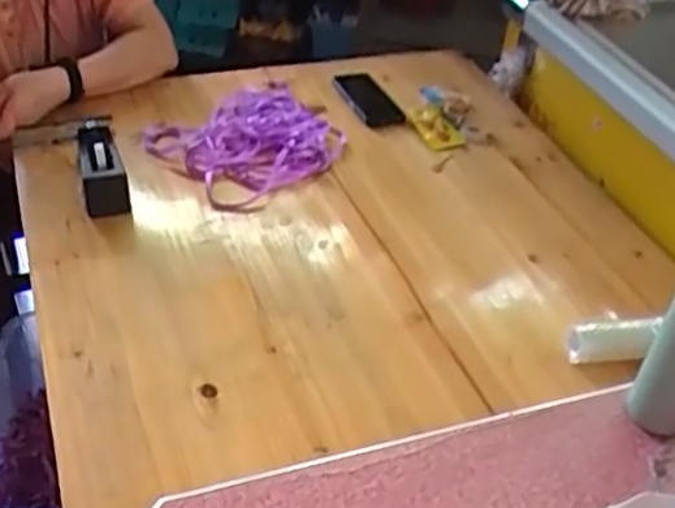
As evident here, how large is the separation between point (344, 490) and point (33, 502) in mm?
864

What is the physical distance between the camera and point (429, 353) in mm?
951

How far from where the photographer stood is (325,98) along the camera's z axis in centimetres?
127.2

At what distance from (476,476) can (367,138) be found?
0.603 m

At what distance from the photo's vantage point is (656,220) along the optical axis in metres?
1.157

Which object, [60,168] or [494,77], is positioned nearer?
[60,168]

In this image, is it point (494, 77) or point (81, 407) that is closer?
point (81, 407)

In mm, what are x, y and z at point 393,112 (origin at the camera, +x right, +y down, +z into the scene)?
(87, -219, 1246)

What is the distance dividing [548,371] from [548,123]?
50.7 centimetres

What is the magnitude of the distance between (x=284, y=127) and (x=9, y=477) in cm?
81.6

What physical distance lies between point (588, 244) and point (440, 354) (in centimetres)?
29.8

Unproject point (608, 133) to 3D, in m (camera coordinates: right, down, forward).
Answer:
(0.410, -0.182, 1.216)

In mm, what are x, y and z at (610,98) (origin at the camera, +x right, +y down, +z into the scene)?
(411, -233, 1209)

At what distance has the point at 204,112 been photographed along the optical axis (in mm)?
1403

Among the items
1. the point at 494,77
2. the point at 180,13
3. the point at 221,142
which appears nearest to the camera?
the point at 221,142

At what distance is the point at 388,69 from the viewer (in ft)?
4.471

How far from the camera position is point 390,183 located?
3.784 ft

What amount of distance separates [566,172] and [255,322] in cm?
57.4

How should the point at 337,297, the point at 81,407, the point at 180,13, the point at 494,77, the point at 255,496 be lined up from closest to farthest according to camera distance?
1. the point at 255,496
2. the point at 81,407
3. the point at 337,297
4. the point at 494,77
5. the point at 180,13

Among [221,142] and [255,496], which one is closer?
[255,496]

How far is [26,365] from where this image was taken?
1.582 meters

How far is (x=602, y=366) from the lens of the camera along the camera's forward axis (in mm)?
914

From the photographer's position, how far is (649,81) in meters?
1.178
